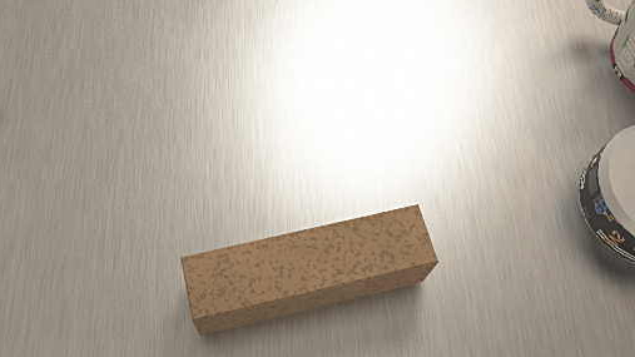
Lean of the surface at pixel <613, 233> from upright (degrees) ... 0
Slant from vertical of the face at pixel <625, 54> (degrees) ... 8
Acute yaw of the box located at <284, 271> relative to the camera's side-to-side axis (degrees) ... 15
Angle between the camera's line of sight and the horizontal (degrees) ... 65
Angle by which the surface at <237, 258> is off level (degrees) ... 0
